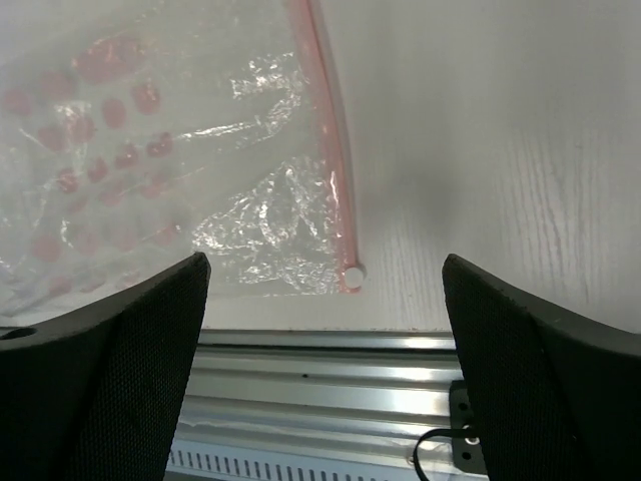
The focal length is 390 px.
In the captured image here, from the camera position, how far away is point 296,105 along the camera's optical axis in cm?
30.9

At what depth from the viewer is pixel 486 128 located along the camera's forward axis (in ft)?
0.890

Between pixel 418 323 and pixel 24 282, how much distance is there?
1.433ft

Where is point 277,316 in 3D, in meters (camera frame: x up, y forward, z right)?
(-0.083, 0.342, -0.043)

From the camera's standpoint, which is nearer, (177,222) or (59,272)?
(177,222)

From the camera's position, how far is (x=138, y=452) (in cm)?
8.7

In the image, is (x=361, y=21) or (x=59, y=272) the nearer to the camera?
(x=361, y=21)

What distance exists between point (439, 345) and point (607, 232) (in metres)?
0.139

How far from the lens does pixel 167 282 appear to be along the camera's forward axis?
0.106m

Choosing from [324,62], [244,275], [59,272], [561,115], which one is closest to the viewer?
[561,115]

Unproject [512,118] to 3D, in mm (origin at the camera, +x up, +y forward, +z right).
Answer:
(67, 266, 124)

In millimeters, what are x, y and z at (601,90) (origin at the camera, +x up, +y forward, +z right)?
(80, 249, 172)

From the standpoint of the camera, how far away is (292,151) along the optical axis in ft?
1.036

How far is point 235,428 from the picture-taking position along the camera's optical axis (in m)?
0.369

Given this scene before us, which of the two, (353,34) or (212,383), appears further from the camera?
(212,383)

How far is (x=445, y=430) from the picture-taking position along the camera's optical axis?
0.301 m

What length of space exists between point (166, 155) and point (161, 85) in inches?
2.34

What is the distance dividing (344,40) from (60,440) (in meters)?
0.290

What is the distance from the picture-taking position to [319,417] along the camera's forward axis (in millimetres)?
339

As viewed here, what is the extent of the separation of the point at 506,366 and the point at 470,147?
0.209m

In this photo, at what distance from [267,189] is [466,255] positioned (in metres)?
0.164

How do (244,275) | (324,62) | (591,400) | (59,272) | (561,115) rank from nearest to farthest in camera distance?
(591,400)
(561,115)
(324,62)
(244,275)
(59,272)

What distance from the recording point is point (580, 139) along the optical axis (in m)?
0.255
